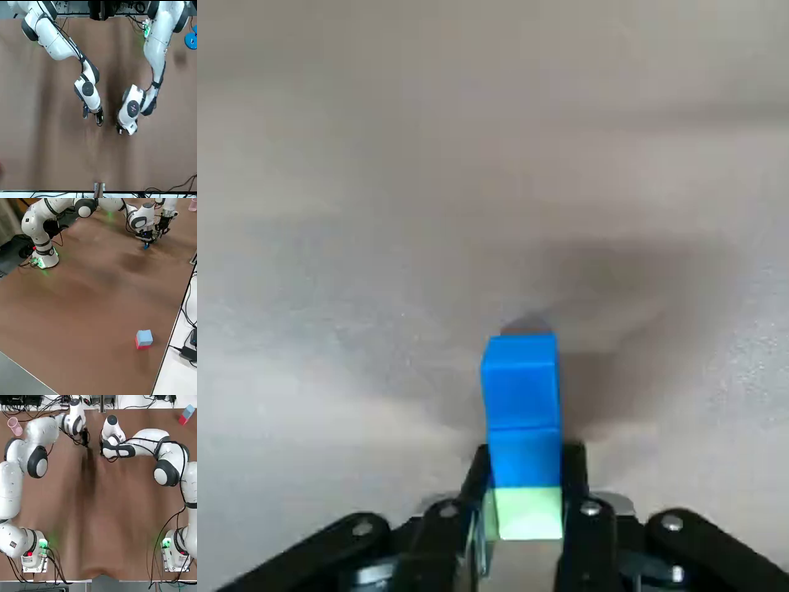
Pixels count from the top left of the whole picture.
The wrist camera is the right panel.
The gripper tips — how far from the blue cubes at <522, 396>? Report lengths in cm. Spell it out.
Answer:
four centimetres
